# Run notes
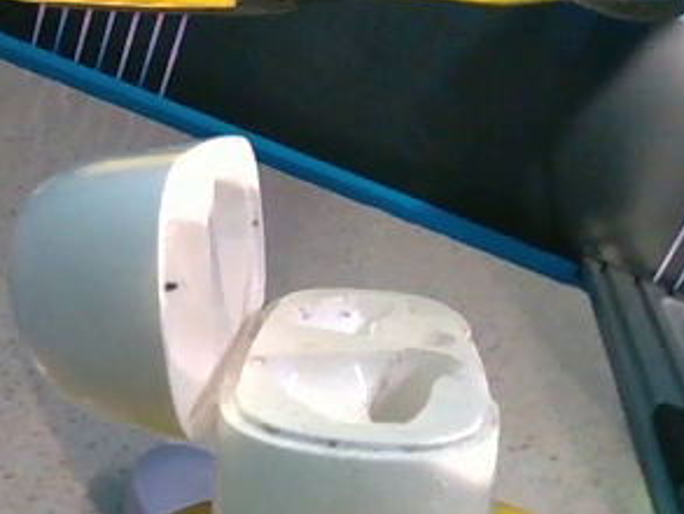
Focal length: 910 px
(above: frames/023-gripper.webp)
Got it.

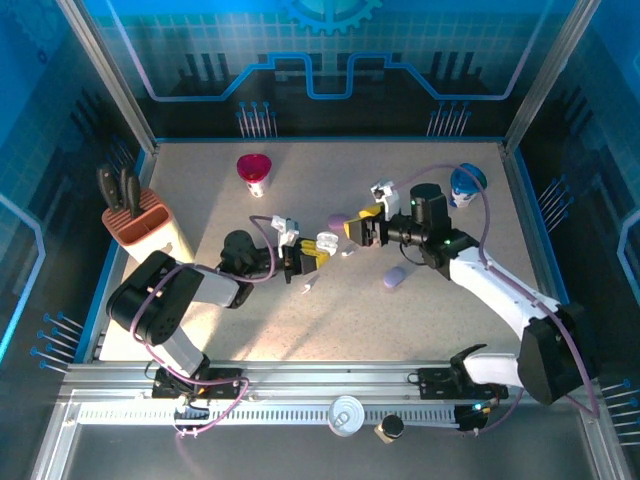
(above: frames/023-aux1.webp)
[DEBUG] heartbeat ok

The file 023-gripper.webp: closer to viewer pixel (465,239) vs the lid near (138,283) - The lid near (138,283).
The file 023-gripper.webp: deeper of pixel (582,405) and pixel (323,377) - Pixel (582,405).
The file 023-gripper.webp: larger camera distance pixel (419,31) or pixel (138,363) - Pixel (419,31).
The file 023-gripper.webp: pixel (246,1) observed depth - 18.8 cm.
